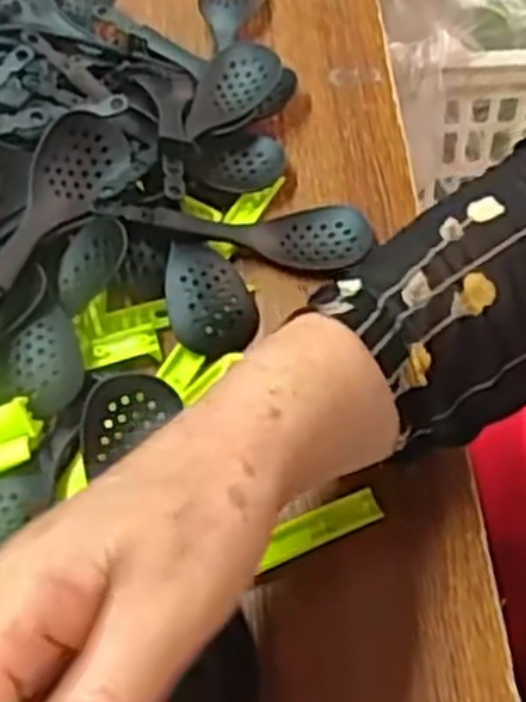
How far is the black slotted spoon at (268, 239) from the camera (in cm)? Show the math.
Edges: (98, 213), (363, 215)
Physical size parallel to the image plane ≈ 12.6 cm
Apparent size = √((363 - 98)² + (215 - 213)²) = 265 px
Focal length ≈ 940 px
Distance from the camera = focal length × physical size / apparent size = 940 × 12.6 / 265 = 44.7 cm
